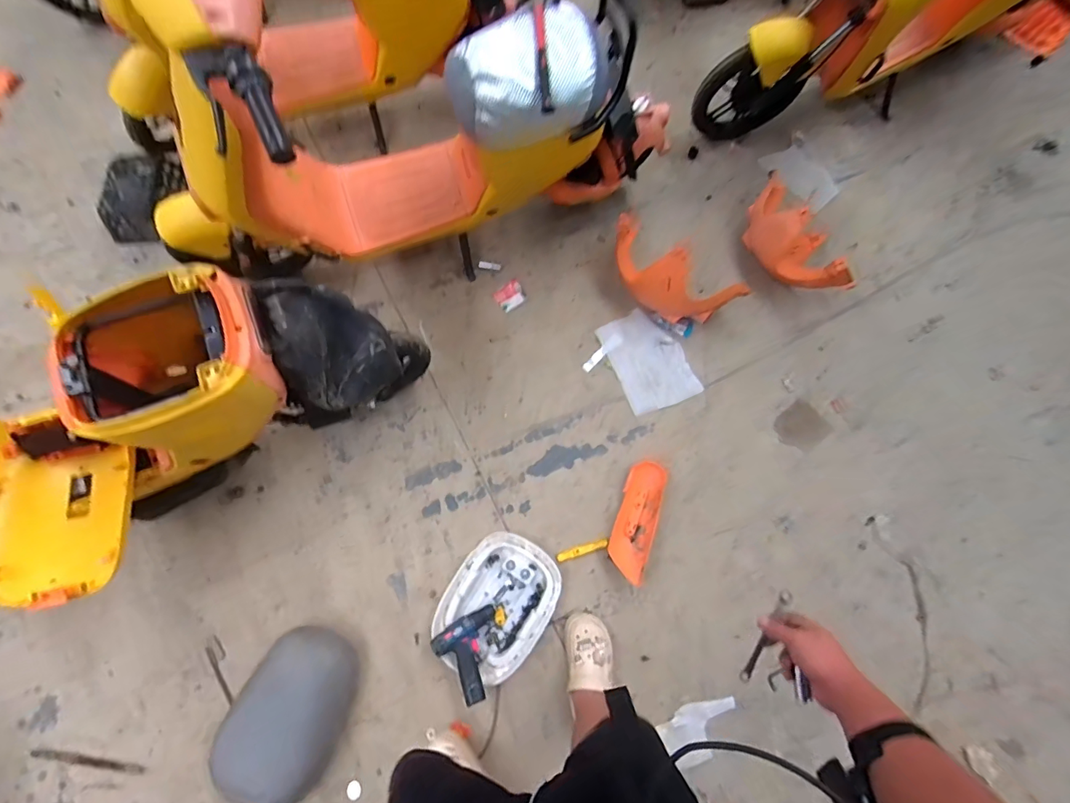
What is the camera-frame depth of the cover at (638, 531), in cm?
133.6
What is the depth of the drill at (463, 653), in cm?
120.4
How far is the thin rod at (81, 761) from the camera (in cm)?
117.5
